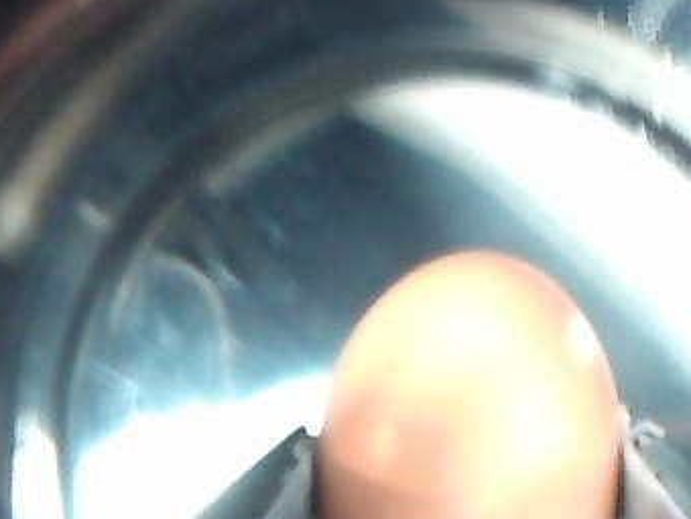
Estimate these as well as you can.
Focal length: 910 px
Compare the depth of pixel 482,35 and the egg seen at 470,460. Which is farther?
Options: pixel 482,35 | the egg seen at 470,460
pixel 482,35
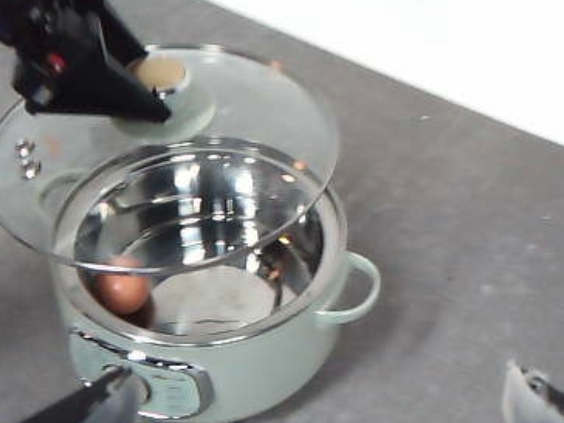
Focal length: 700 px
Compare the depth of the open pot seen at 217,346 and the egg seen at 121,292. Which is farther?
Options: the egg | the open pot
the egg
